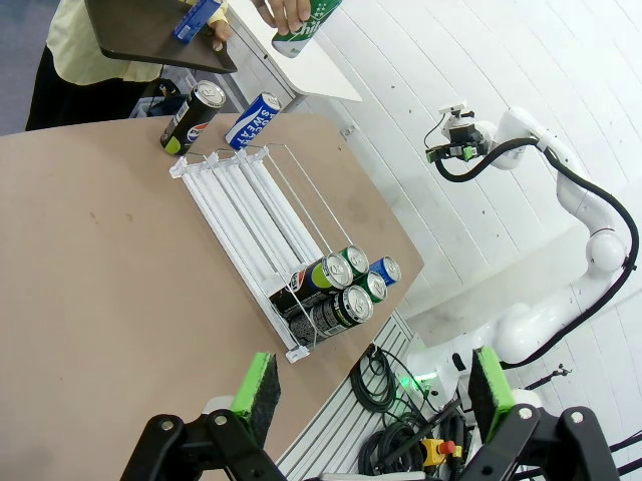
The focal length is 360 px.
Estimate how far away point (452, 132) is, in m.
0.819
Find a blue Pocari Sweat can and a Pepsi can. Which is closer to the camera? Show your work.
Blue Pocari Sweat can: at (386, 266), depth ≈ 63.6 cm
Pepsi can: at (206, 99), depth ≈ 51.2 cm
Depths: 51.2 < 63.6
Answer: Pepsi can
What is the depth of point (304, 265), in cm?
68.3
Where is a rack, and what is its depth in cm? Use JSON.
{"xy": [259, 229], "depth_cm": 64.7}
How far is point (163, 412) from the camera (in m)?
0.378
